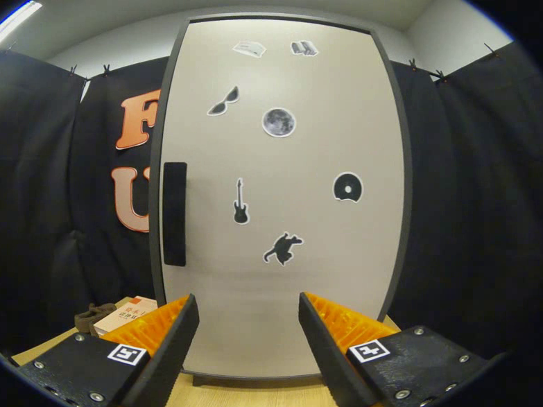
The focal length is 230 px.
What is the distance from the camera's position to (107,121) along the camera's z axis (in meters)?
0.868

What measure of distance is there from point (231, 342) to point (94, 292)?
1.042 m

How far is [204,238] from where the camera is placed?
35.6cm

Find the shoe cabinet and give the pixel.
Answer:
(281,291)

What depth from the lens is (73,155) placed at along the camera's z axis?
0.834 metres

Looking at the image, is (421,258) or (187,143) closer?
(187,143)

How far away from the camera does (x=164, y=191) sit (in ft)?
1.097

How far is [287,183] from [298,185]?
18 mm

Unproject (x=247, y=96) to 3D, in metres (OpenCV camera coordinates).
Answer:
(-0.036, -0.210, 0.348)

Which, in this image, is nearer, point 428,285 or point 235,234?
point 235,234

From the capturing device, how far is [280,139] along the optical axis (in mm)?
355

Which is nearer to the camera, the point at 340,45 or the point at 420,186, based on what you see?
the point at 340,45

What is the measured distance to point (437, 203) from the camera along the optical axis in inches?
36.05

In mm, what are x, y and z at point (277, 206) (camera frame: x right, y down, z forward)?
(10, 6, 359)

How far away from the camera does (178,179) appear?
0.333 metres

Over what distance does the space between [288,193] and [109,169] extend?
3.214 ft

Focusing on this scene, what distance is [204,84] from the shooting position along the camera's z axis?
13.46 inches

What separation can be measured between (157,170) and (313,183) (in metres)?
0.255

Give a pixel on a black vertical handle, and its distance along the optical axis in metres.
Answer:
[175, 213], 0.336 metres

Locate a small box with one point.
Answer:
[125,313]
